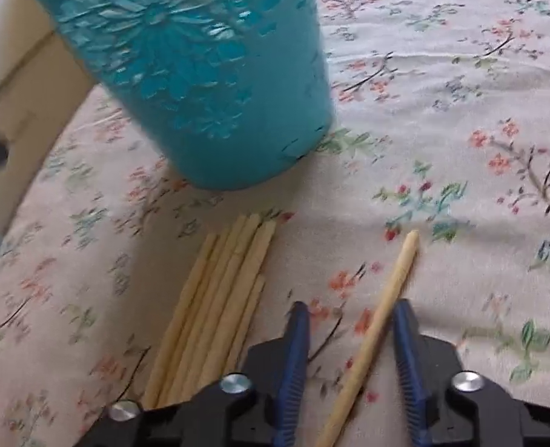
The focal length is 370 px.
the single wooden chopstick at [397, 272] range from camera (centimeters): 13.1
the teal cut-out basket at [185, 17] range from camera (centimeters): 11.1
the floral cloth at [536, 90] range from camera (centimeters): 15.7
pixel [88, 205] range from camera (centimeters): 23.3
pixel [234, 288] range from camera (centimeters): 15.4
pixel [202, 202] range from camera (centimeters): 19.4
